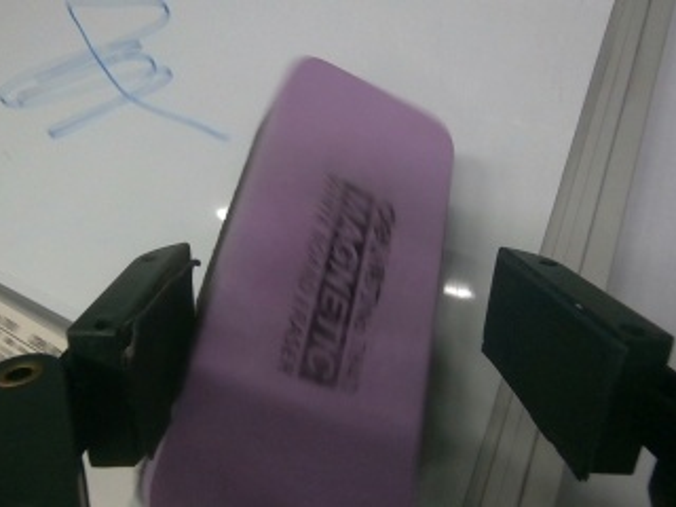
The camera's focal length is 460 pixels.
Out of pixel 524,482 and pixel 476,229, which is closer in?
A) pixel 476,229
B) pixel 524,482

B

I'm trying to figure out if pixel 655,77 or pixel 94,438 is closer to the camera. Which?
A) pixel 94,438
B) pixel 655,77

A

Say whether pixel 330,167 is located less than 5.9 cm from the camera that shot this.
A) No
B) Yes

A

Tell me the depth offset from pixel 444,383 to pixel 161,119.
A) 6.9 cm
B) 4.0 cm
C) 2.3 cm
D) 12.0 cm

A

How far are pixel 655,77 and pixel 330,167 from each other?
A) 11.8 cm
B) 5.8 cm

A

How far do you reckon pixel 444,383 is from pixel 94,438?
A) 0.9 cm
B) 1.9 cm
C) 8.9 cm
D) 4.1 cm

C

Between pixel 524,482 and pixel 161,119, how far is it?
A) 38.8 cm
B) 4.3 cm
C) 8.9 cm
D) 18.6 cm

D

